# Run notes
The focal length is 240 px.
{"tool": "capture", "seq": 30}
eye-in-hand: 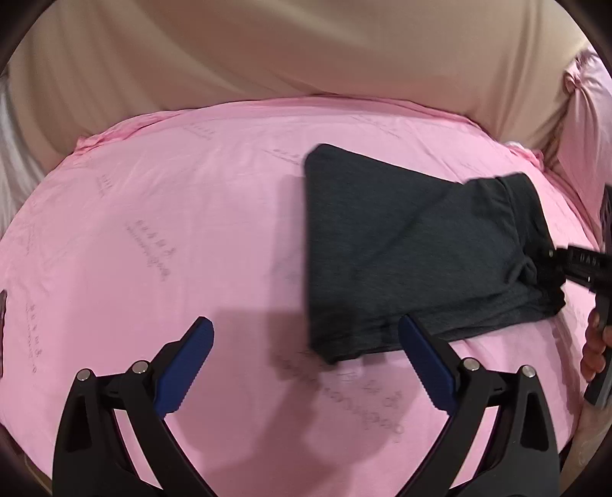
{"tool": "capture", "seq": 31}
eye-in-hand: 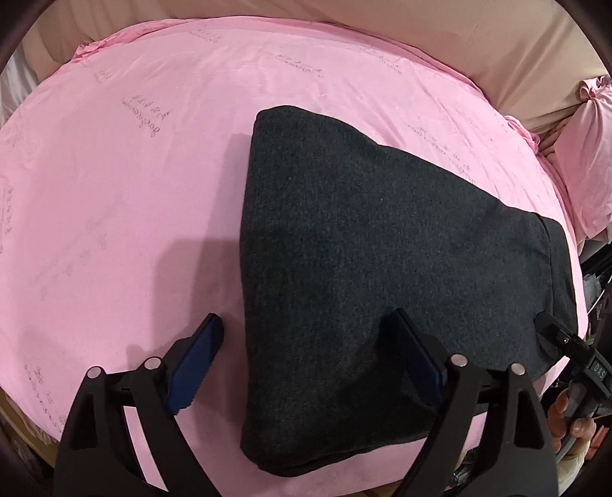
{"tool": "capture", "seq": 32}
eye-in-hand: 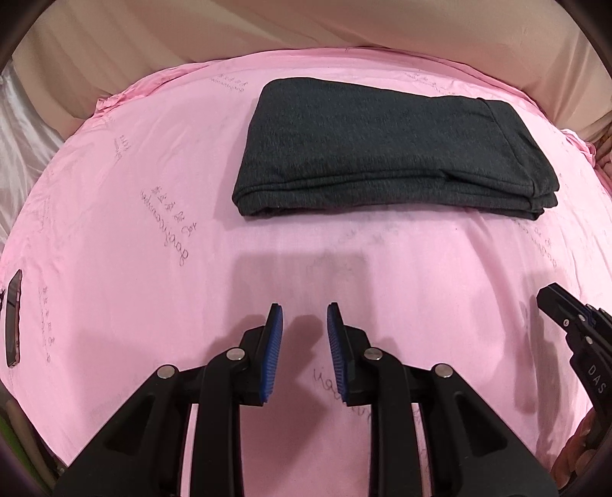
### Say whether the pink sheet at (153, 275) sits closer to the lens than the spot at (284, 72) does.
yes

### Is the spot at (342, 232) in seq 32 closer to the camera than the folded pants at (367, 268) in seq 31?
no

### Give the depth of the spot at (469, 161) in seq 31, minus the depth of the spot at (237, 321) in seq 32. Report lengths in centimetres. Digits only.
10.8

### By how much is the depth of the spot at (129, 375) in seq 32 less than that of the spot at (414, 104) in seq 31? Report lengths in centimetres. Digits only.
15.1

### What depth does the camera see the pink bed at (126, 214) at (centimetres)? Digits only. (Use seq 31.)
12.4

